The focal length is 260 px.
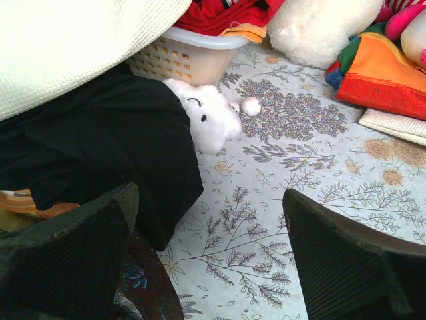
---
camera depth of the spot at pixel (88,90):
19.8 centimetres
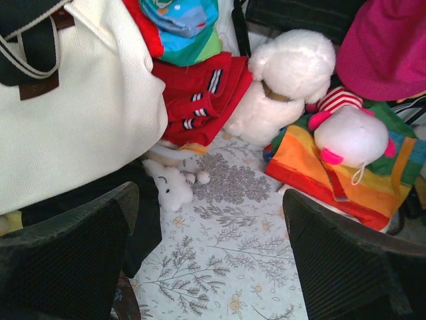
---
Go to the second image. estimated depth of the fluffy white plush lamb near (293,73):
39.4 centimetres
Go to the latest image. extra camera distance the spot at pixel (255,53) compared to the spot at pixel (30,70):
13.5 centimetres
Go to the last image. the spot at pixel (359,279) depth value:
7.3 centimetres
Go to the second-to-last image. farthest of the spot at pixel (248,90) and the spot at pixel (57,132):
the spot at pixel (248,90)
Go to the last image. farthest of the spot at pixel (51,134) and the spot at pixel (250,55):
the spot at pixel (250,55)
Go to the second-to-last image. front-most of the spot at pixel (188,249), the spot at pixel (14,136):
the spot at pixel (14,136)
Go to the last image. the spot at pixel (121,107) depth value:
30.6 centimetres
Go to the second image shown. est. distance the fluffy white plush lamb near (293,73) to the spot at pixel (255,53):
7.5 centimetres
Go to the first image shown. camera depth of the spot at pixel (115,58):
18.7 centimetres
